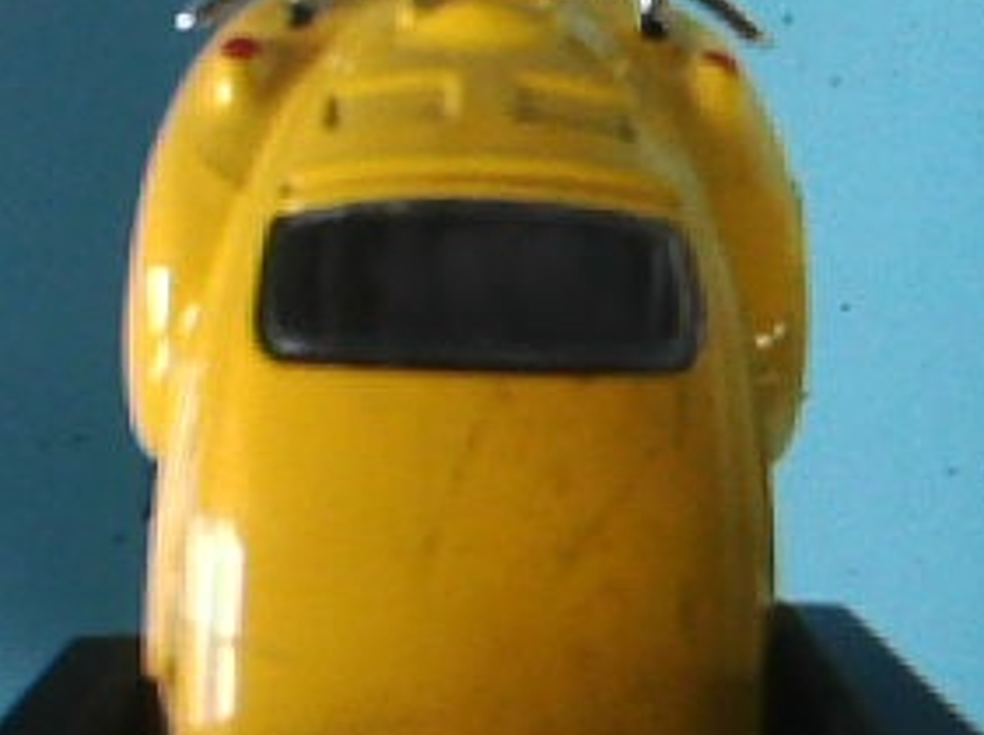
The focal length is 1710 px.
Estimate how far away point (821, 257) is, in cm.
21.0
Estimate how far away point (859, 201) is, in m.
0.210
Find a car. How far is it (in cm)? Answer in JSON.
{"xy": [467, 306], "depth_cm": 10.3}
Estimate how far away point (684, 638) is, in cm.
10.1
